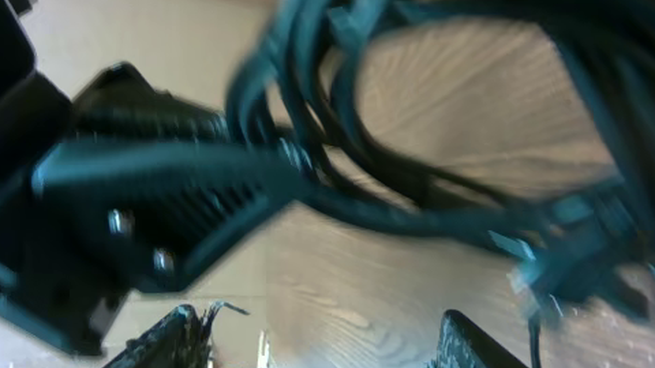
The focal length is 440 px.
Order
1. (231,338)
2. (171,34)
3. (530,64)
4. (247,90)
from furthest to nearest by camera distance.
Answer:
(231,338) > (171,34) > (530,64) > (247,90)

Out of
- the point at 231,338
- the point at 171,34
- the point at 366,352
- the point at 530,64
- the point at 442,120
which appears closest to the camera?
the point at 530,64

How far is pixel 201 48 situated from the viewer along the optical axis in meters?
0.866

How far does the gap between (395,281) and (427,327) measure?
0.063m

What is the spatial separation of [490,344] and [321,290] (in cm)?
55.3

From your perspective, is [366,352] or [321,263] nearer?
[366,352]

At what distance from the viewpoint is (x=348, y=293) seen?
533 mm

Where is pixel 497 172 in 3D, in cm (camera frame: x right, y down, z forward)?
(11.8, -0.8, 30.8)

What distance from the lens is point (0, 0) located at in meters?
0.128

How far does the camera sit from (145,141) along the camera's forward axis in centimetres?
13.8

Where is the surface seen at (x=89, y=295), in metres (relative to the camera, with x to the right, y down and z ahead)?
(-0.080, 0.037, 0.150)

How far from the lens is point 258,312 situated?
36.48 inches

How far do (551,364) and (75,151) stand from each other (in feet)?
0.896

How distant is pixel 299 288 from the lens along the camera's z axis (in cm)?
70.6

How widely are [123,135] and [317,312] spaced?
1.735 ft

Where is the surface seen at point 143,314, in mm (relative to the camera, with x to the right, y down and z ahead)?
(-350, 248, 850)

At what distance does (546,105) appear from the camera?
10.65 inches

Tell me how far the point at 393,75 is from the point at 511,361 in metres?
0.402

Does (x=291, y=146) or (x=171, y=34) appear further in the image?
(x=171, y=34)

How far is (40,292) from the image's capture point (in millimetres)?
135

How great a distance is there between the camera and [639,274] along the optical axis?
218 millimetres

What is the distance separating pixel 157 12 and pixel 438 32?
0.648m
